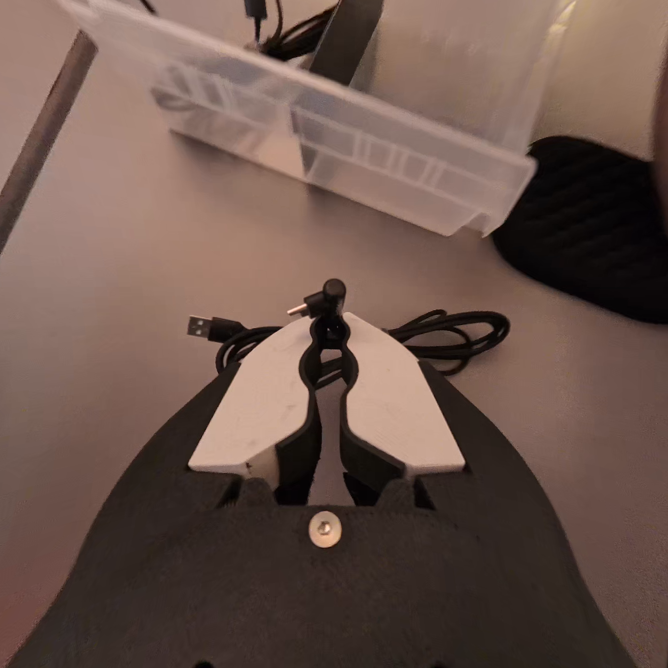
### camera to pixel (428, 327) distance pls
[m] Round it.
That's 0.19 m.

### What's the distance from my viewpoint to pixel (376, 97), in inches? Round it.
I'd say 10 in.

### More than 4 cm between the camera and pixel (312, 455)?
yep

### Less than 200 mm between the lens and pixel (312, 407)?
yep

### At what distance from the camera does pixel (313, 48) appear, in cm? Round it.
Close to 24 cm.

